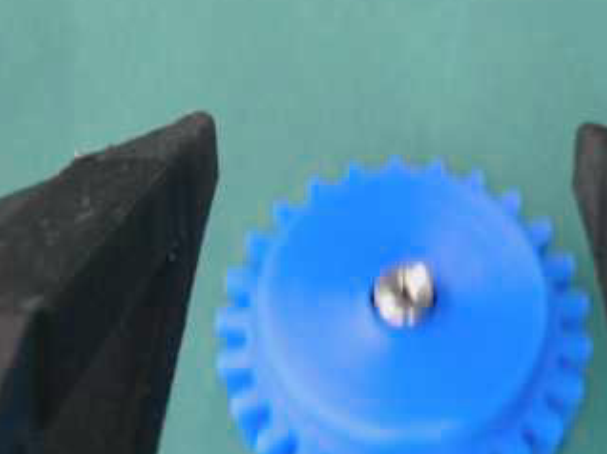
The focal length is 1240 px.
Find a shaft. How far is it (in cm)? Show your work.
Position in the image: (405, 290)
Opposite edges: (372, 306), (434, 286)
Apparent span = √((434 - 372)² + (306 - 286)²) = 65 px
Actual span ≈ 1.3 cm
Distance = focal length × actual span / apparent span = 1240 × 1.3 / 65 = 24.8 cm
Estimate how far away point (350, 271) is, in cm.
25.4
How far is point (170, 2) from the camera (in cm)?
34.2
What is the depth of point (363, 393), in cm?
24.1
